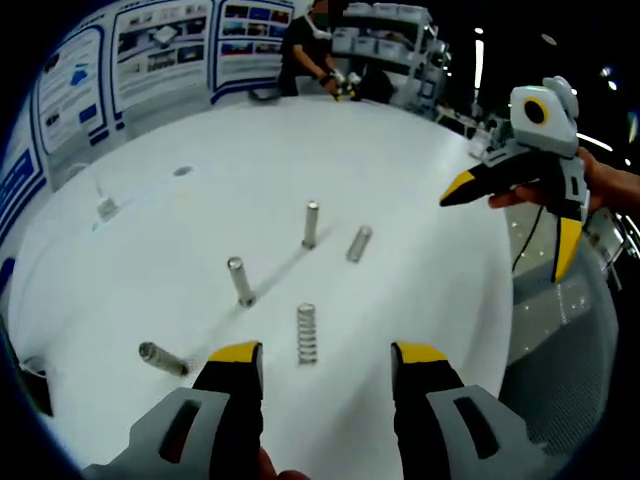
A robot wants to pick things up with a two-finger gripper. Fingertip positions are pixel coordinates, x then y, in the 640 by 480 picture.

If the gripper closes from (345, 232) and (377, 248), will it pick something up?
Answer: Yes

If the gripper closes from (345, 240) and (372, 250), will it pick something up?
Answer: Yes

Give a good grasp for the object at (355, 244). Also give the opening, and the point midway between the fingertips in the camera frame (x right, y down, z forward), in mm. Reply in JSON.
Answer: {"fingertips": [[340, 236], [380, 251]], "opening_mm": 51, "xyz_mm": [43, -1, 248]}

